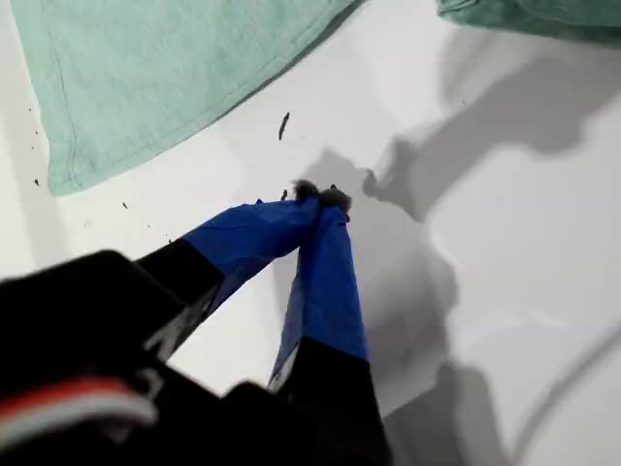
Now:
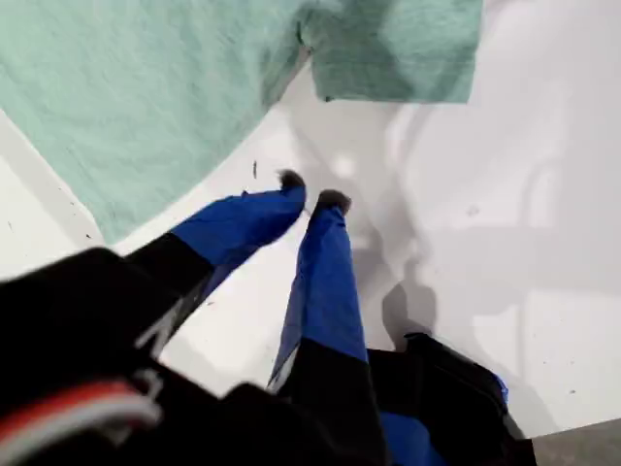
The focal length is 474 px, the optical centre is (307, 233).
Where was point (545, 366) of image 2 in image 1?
out of view
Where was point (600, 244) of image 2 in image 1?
out of view
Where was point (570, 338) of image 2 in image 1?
out of view
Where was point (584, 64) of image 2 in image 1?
out of view
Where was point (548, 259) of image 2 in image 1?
out of view
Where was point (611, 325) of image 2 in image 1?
out of view
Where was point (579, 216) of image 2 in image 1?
out of view
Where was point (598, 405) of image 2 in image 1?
out of view
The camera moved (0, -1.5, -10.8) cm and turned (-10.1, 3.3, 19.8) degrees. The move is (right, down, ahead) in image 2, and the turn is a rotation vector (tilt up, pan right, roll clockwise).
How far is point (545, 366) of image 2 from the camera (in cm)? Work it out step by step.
Same point in image 1: out of view, so can't triangulate
Depth: about 29.4 cm
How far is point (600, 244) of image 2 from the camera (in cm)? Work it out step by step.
Same point in image 1: out of view, so can't triangulate
Depth: about 24.5 cm
